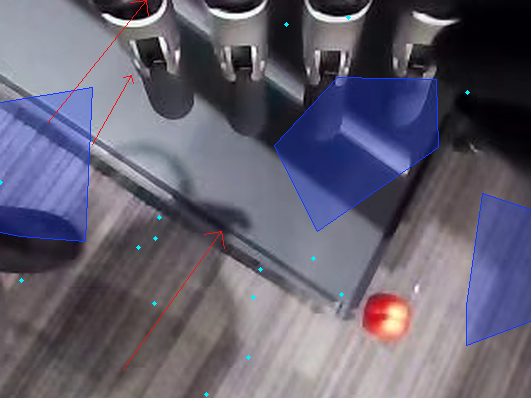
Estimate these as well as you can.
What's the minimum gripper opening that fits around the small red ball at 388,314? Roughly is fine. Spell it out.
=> Sixty-four millimetres
